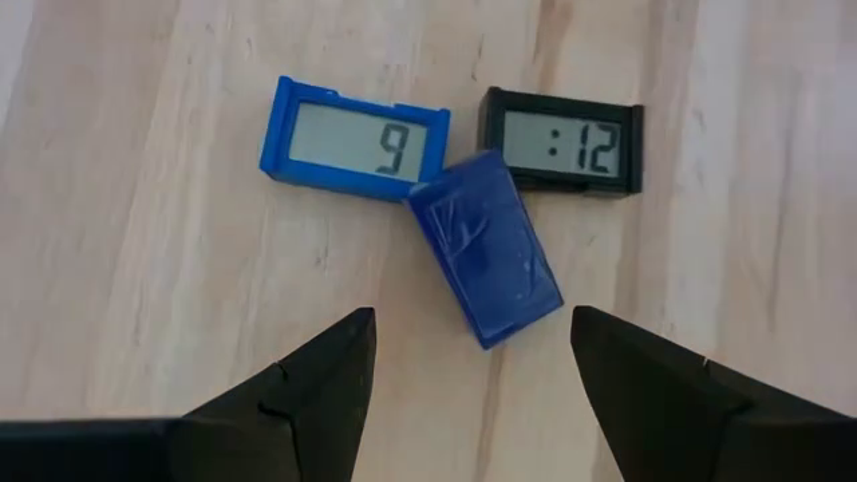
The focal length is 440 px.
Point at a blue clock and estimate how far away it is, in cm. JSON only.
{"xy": [356, 138], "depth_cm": 15.8}
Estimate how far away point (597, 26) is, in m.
0.186
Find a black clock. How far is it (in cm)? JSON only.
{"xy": [563, 141], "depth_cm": 17.1}
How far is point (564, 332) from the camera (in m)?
0.178
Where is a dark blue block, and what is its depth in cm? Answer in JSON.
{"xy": [485, 265], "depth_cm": 15.3}
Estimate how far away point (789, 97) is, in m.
0.195
